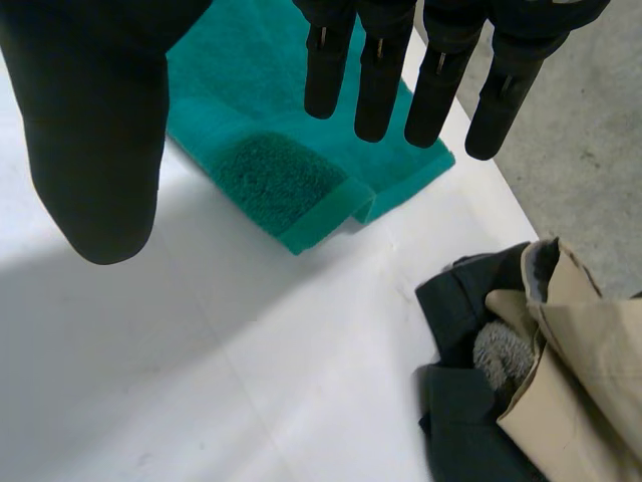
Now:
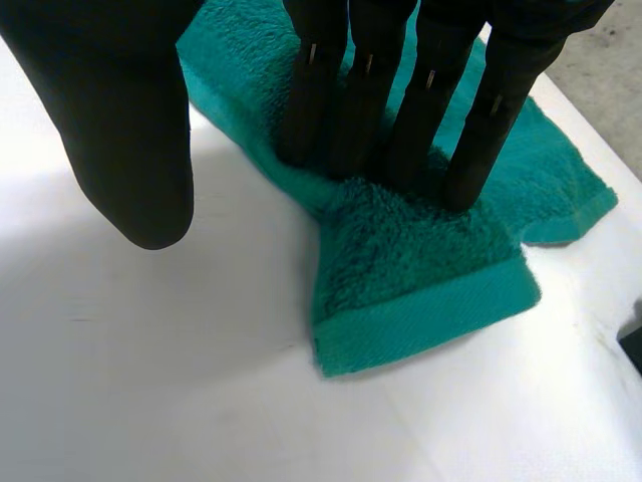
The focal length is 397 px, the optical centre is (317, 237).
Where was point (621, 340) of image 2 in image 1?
[417, 290]
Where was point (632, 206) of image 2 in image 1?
[482, 194]
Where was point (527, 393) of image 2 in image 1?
[317, 315]
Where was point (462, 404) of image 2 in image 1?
[258, 316]
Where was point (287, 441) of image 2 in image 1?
[113, 320]
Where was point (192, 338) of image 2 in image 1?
[50, 251]
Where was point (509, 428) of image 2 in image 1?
[293, 335]
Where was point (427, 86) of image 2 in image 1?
moved
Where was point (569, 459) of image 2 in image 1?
[338, 359]
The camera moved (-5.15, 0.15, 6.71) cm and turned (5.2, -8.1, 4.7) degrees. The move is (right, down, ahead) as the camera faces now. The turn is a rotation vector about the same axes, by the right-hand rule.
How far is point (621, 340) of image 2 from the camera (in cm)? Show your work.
In image 1: (417, 290)
Lens distortion: small
Corrected for the turn = (417, 290) rotated by (-5.2, 8.1, -4.7) degrees = (487, 319)
Disparity in x = 487 - 621 = -134 px
Pixels from centre = 487 - 317 = 170 px
Depth = (focal length * move right - pixels from centre * move ahead) / disparity = (397 * (-5.15) - 170 * 6.71) / (-134) = (-2044.55 - 1140.7) / (-134) = -3185.25 / (-134) = 23.8 cm
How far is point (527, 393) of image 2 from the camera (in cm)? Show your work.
In image 1: (317, 315)
Lens distortion: small
Corrected for the turn = (317, 315) rotated by (-5.2, 8.1, -4.7) degrees = (382, 352)
Disparity in x = 382 - 527 = -145 px
Pixels from centre = 382 - 317 = 65 px
Depth = (focal length * move right - pixels from centre * move ahead) / disparity = (397 * (-5.15) - 65 * 6.71) / (-145) = (-2044.55 - 436.15) / (-145) = -2480.7 / (-145) = 17.1 cm
